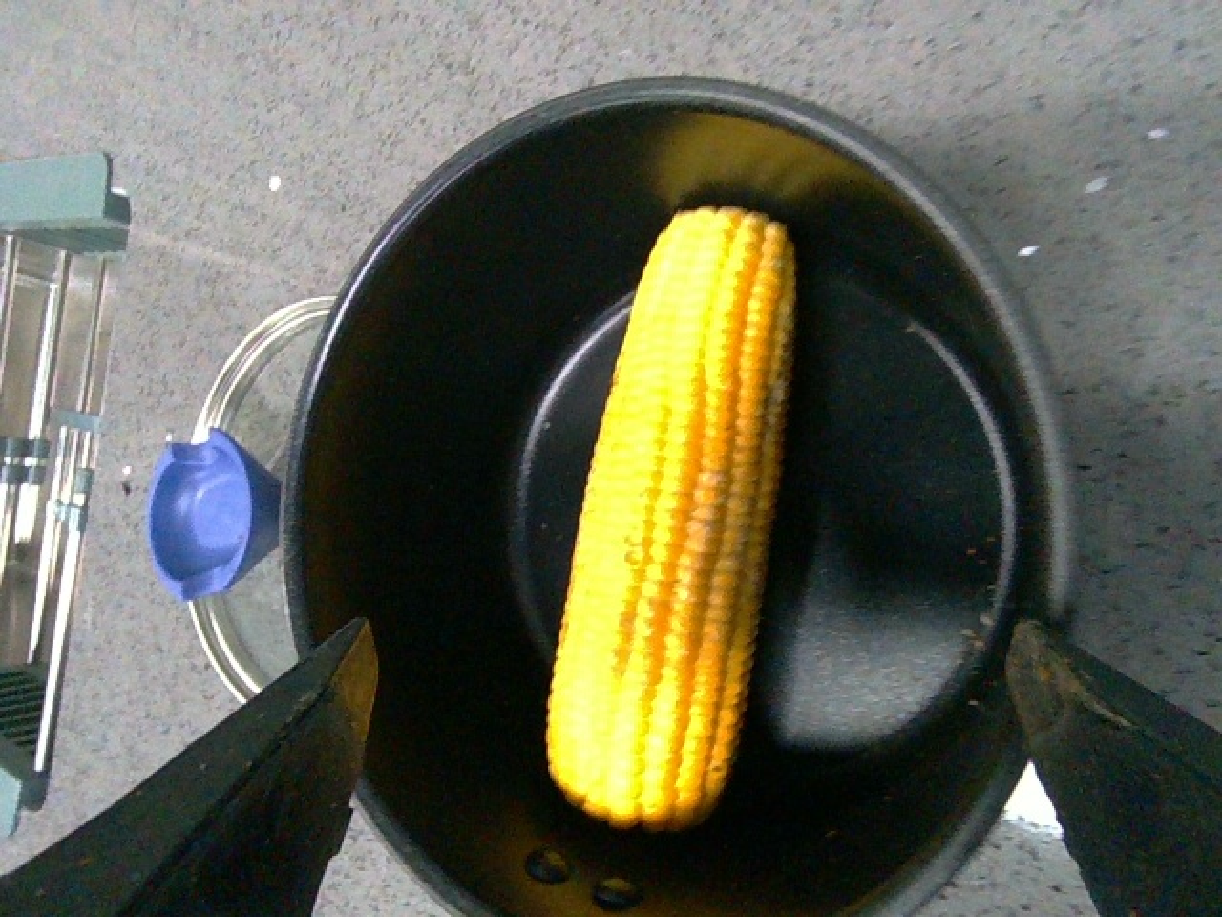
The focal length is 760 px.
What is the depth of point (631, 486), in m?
0.18
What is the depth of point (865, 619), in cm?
19.4
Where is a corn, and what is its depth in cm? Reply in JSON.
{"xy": [646, 705], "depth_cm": 17.7}
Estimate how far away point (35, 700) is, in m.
0.52
